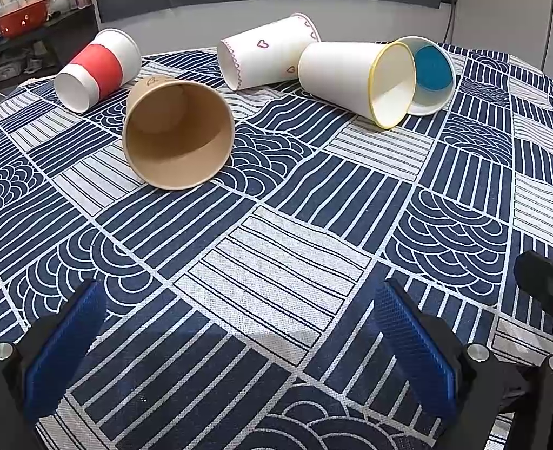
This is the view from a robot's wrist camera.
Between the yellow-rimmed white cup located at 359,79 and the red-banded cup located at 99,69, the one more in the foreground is the yellow-rimmed white cup.
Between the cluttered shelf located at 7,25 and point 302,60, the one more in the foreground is point 302,60.
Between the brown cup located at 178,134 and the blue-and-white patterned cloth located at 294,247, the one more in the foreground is the blue-and-white patterned cloth.
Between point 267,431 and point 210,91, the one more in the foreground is point 267,431.
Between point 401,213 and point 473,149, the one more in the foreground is point 401,213.
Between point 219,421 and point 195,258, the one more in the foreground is point 219,421.
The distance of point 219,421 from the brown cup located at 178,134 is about 20 centimeters.
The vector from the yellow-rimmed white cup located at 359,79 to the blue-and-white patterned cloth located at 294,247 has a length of 14 centimeters.
